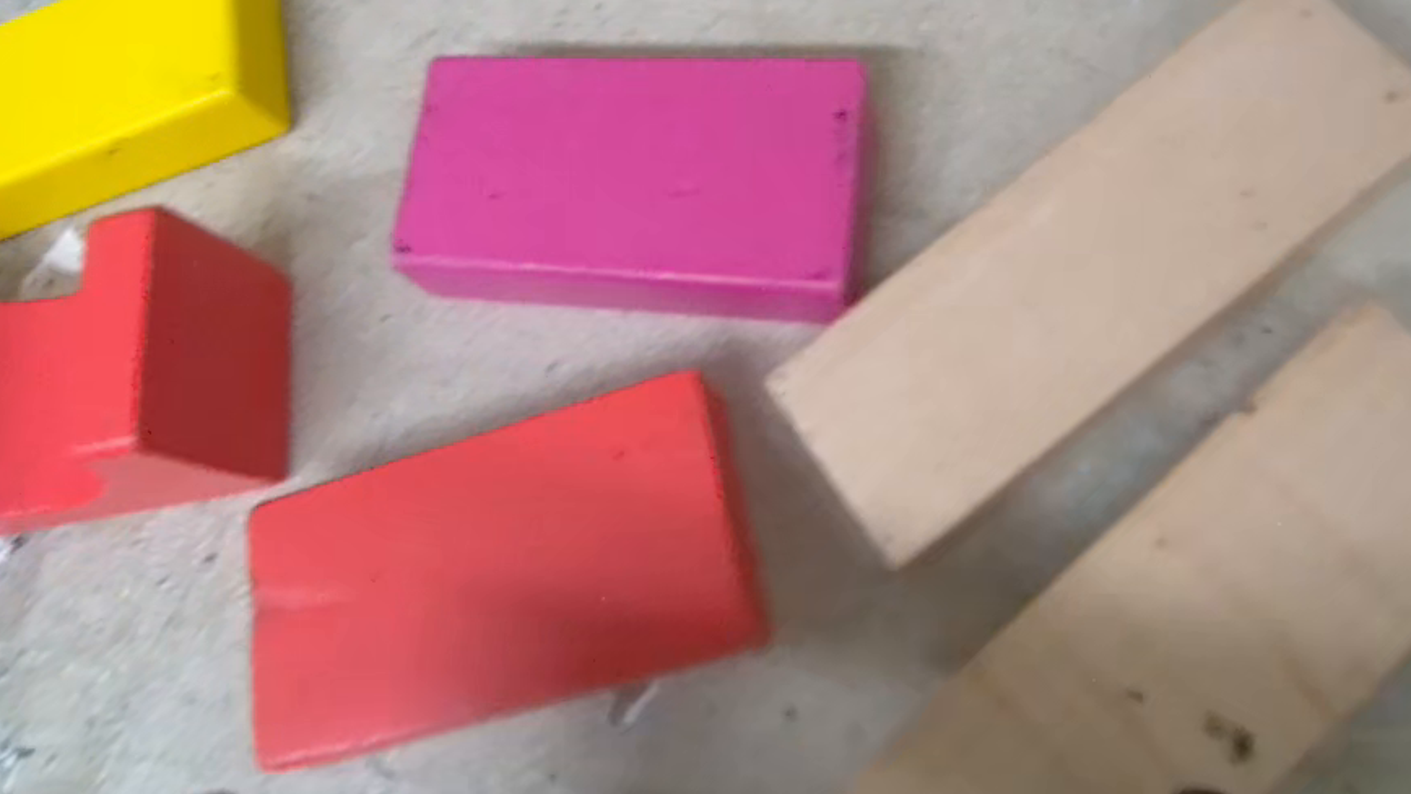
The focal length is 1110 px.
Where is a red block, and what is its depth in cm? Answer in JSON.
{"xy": [522, 570], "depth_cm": 12.7}
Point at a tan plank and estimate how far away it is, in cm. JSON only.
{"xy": [1247, 142], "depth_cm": 12.2}
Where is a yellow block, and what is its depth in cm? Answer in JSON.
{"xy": [132, 82], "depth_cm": 16.6}
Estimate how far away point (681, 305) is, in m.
0.143
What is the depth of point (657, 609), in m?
0.122
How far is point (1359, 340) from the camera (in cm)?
12.0
